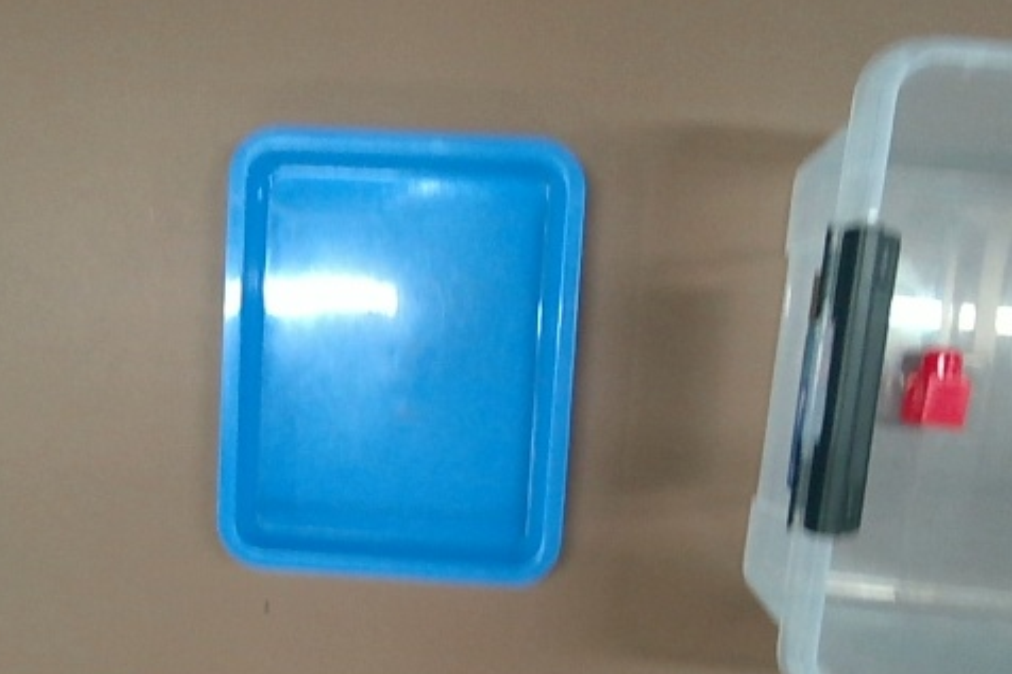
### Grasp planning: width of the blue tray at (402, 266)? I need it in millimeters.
265 mm

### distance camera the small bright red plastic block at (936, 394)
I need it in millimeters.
605 mm

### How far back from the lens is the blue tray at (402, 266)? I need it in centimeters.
64.0 cm

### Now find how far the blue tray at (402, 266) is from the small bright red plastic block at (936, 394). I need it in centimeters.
41.0 cm

